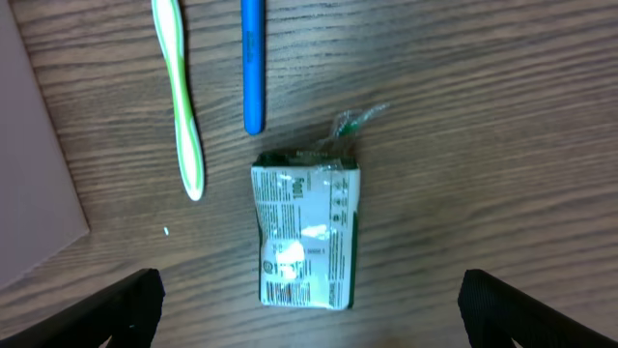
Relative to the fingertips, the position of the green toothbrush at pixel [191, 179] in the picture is higher.
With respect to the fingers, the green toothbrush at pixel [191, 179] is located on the left.
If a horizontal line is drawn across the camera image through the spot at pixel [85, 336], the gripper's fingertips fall above it.
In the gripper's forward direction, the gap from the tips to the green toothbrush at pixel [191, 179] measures 3.6 inches.
